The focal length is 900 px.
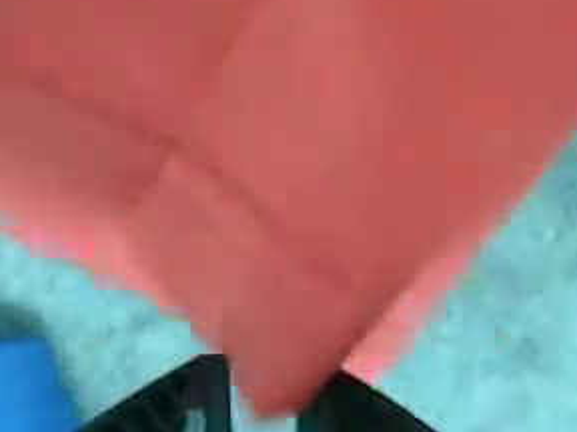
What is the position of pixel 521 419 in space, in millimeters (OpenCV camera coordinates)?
(46, 40, 178)

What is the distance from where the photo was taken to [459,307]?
0.550 ft

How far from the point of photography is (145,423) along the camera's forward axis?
0.374ft

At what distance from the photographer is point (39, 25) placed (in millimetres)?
138

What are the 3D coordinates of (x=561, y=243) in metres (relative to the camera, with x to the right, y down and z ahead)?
(0.049, 0.005, 0.163)

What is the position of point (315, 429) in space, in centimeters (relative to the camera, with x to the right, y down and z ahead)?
(0.4, 2.8, 11.8)

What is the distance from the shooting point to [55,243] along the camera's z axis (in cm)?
15.6

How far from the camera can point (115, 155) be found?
14.5cm

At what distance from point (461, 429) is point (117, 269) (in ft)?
0.25

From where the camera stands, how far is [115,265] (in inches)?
6.14

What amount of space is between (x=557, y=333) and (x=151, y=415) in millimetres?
88

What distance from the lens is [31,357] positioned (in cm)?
15.5

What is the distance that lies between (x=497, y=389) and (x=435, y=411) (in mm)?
13

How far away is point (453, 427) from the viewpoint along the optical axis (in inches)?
7.02

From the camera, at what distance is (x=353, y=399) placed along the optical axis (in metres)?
0.12
